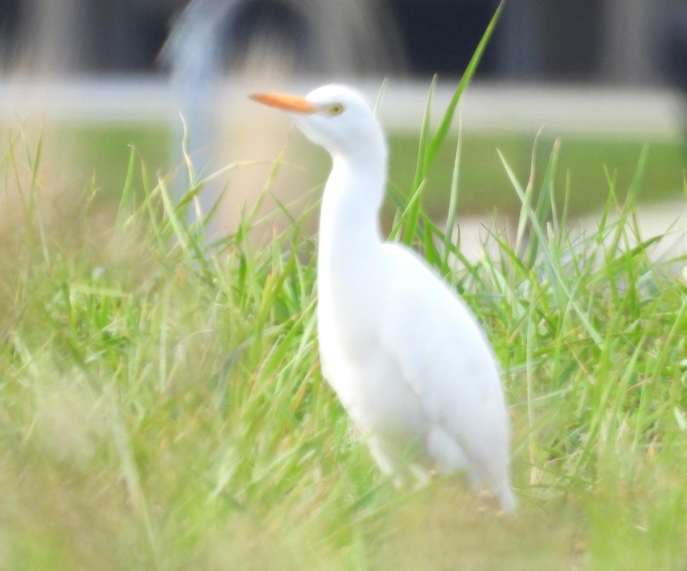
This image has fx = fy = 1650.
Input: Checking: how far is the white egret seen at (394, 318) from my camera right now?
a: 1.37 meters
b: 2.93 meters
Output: a: 1.37 meters
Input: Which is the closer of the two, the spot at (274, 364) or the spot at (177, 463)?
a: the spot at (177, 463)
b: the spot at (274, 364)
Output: a: the spot at (177, 463)
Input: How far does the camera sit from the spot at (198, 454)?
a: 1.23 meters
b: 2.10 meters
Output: a: 1.23 meters
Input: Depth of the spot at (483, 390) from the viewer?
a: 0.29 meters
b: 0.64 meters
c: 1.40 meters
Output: c: 1.40 meters
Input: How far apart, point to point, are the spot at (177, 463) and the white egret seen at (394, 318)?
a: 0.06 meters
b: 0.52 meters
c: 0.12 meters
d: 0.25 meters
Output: d: 0.25 meters
